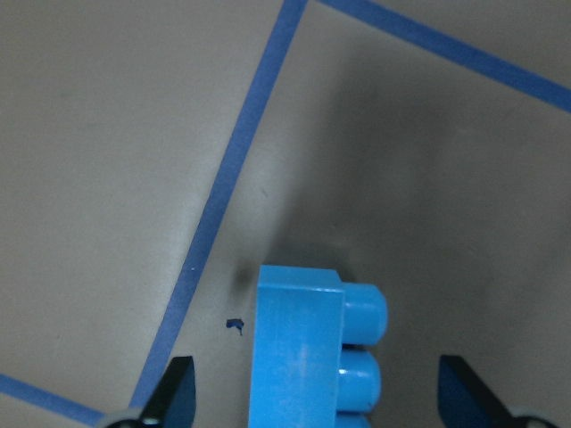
Which is farther from the spot the photo was taken from, the spot at (483, 399) or the spot at (311, 355)? the spot at (311, 355)
Depth estimate for the spot at (478, 255), please. No need to be exact. 202 mm
Checking: how far is the spot at (439, 340) from my camera right now? No need to be exact. 208 mm
Estimate depth: the spot at (522, 317). No need to be exact. 207 mm
Guess how far the spot at (347, 169) is from the lens. No need to be exact. 197 mm
How far from the camera would you say the spot at (186, 187) is? No need to be exact. 198 mm
Could you work out the distance between the spot at (522, 317) and the spot at (478, 255)? No need to be exact. 40 mm
Please estimate how far the spot at (186, 187) lies from the spot at (483, 399). No need to be exact. 147 mm
